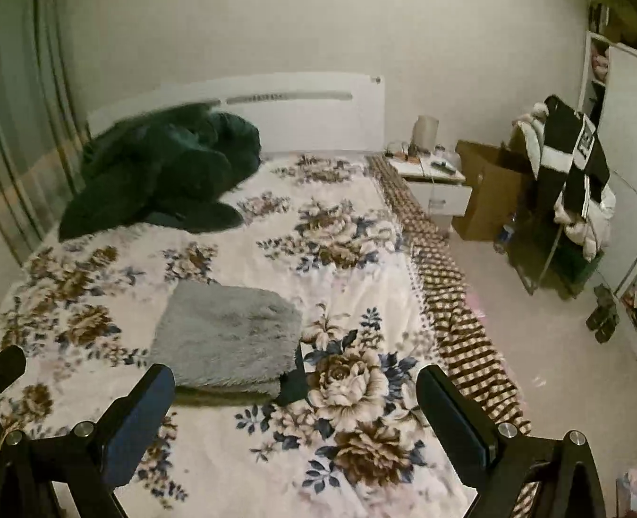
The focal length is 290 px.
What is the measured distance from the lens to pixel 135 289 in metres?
0.716

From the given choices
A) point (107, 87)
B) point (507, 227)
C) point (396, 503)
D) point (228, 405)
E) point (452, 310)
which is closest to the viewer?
point (396, 503)

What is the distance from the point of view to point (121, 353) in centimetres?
55.6

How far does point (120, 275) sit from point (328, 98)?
1.297 metres

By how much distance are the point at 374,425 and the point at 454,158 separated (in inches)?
66.06

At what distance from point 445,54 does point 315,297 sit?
1613 mm

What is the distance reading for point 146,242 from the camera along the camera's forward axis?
87.7 centimetres

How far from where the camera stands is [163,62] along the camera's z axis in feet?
3.764

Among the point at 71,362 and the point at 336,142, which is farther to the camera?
the point at 336,142

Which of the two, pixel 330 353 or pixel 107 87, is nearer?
pixel 330 353

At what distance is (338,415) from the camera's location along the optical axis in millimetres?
495

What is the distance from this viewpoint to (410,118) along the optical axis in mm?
1529

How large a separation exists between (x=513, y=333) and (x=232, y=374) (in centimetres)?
140.7

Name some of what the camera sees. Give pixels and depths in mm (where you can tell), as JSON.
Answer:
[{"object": "clothes rack", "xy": [575, 189]}, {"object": "cardboard box", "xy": [486, 194], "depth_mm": 1479}, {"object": "nightstand", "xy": [436, 179], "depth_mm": 1432}]

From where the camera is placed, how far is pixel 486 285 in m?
1.457

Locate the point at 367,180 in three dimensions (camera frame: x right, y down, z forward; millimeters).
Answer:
(221, -349, 1251)

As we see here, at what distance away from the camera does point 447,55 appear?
49.90 inches

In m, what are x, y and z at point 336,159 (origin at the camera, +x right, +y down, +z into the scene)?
(0.097, -0.514, 1.430)
